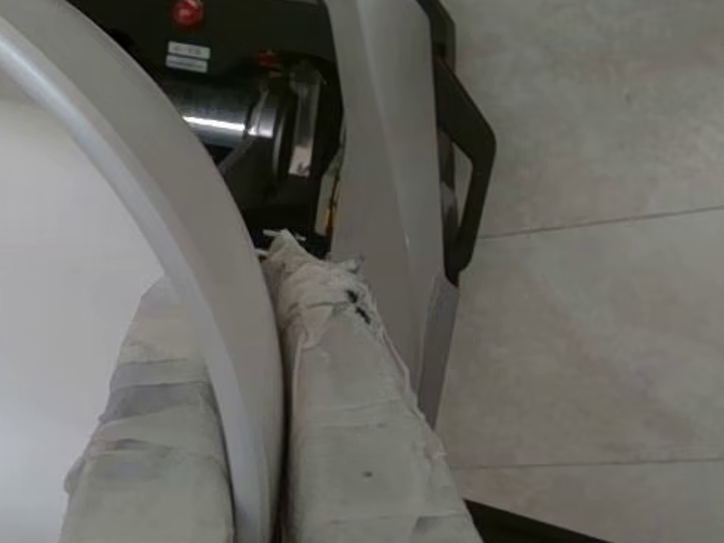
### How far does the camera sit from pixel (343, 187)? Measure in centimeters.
about 96.9 cm

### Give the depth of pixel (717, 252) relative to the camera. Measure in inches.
about 47.7 in

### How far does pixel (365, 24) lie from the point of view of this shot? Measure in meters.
about 0.906 m

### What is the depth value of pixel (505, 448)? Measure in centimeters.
about 137.1 cm

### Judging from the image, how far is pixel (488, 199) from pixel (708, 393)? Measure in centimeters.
about 37.0 cm

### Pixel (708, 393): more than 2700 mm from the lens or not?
no

